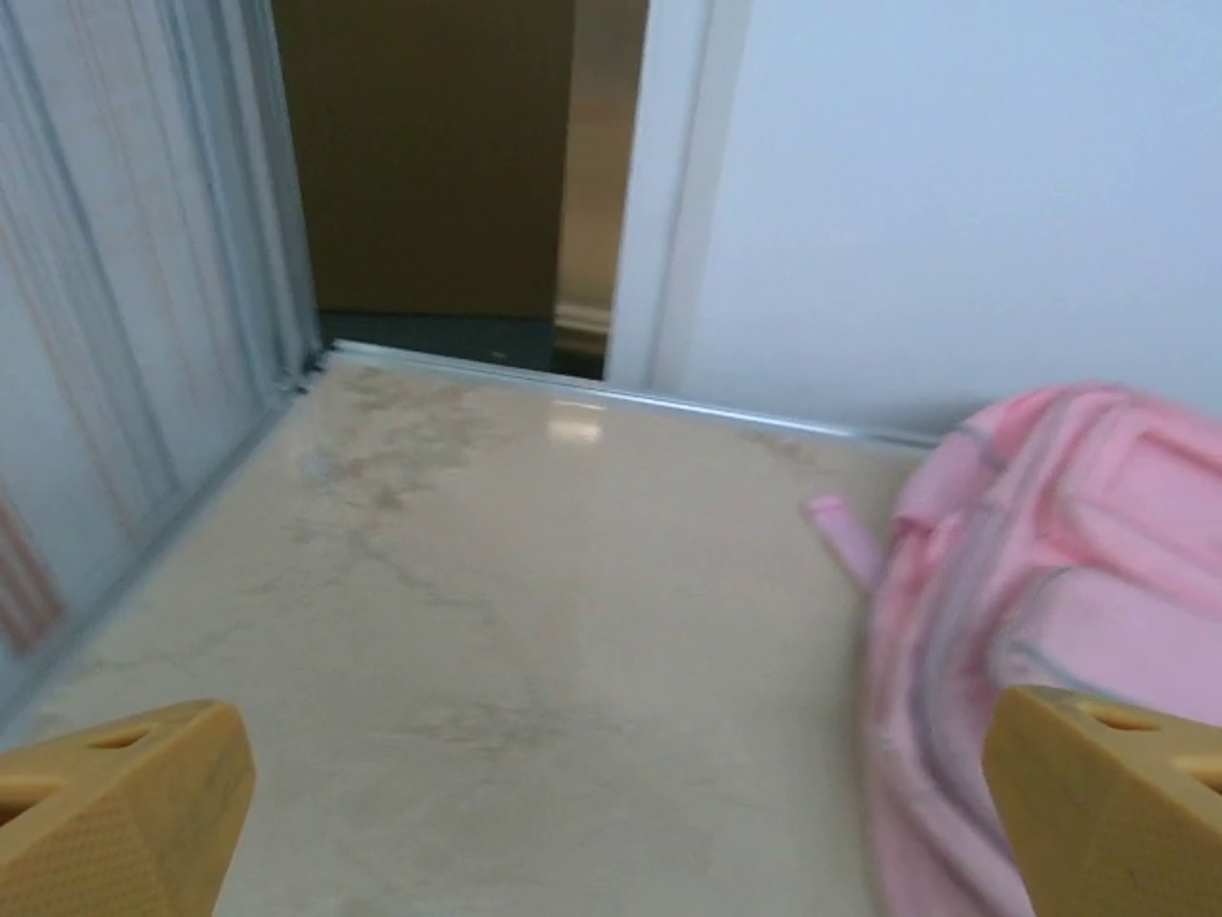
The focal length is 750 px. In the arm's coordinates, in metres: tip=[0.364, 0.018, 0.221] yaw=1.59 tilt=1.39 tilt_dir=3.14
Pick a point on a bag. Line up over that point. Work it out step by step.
Bag: pixel (1054, 558)
Going straight down, the gripper lands: below the image
Gap right in the image ≈ 0.228 m
Gap up in the image ≈ 0.199 m
Image right, in the arm's axes = (cos(yaw), sin(yaw)) = (cos(1.59), sin(1.59)) = (-0.019, 1.000)
Image up, in the arm's axes = (-sin(yaw), cos(yaw)) = (-1.000, -0.019)
Move = gap right × image right + gap up × image up = 0.228 × (-0.019, 1.000) + 0.199 × (-1.000, -0.019) = (-0.203, 0.224) m
Target = tip + move = (0.364, 0.018) + (-0.203, 0.224) = (0.161, 0.242) m
Distance to move = √((-0.203)² + 0.224²) = 0.302 m
Lined up to begin with (within 0.02 m)? 0.302 ≥ 0.02, so no
